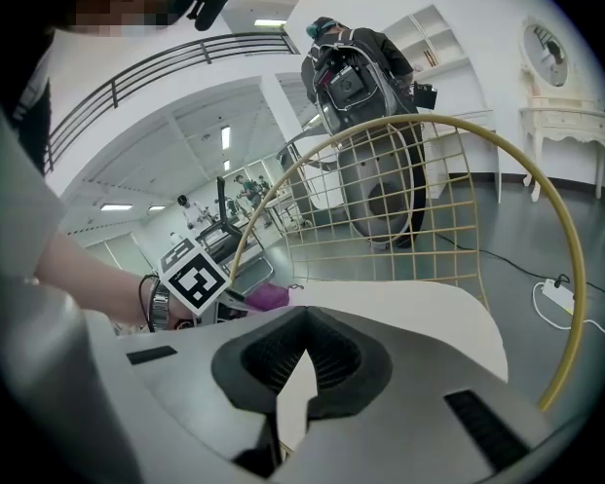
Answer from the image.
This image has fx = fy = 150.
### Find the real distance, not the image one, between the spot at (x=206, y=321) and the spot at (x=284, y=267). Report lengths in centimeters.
The spot at (x=206, y=321) and the spot at (x=284, y=267) sit about 128.8 cm from each other.

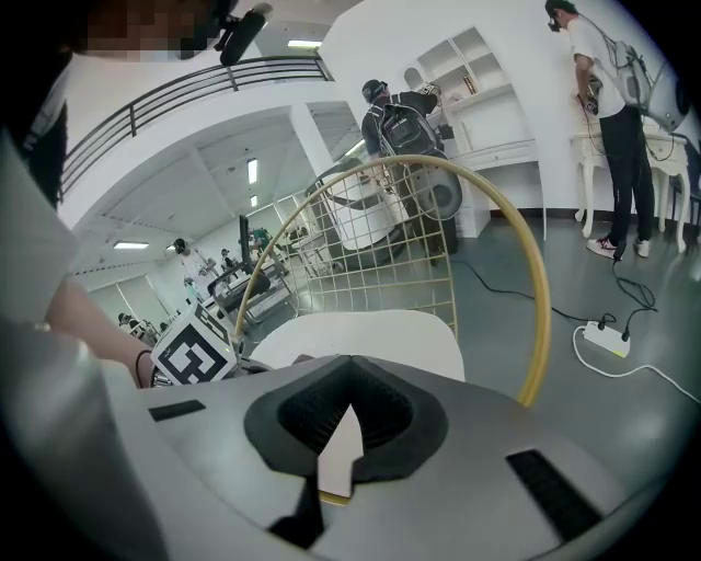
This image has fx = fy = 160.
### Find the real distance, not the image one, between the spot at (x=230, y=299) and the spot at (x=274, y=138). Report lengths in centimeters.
The spot at (x=230, y=299) and the spot at (x=274, y=138) sit about 336.1 cm from each other.

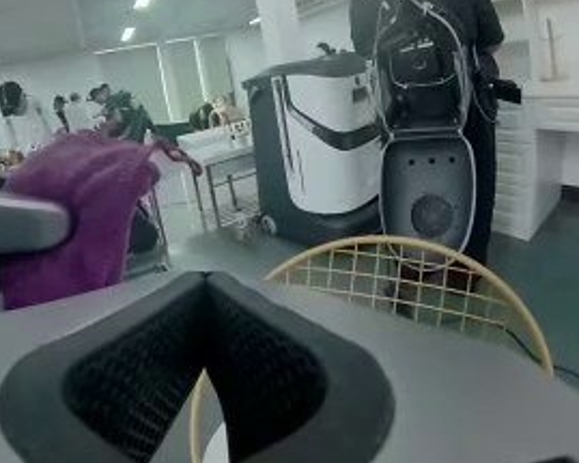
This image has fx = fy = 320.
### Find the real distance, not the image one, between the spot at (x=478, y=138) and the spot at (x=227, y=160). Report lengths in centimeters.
The spot at (x=478, y=138) and the spot at (x=227, y=160) sit about 176.9 cm from each other.

